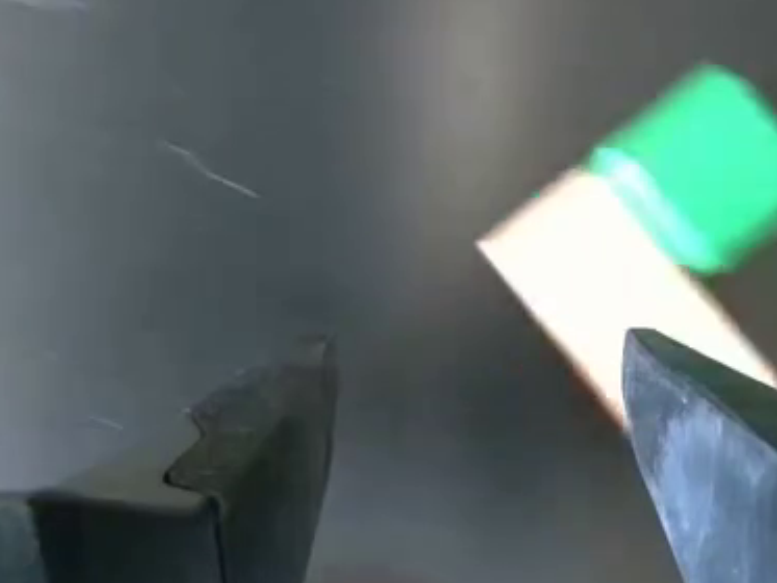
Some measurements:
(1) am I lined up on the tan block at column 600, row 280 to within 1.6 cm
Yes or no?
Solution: No
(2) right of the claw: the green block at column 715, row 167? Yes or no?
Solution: Yes
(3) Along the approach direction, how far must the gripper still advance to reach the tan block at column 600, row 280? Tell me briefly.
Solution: Approximately 5 cm.
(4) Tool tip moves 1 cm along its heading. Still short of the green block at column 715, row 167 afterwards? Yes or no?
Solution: Yes
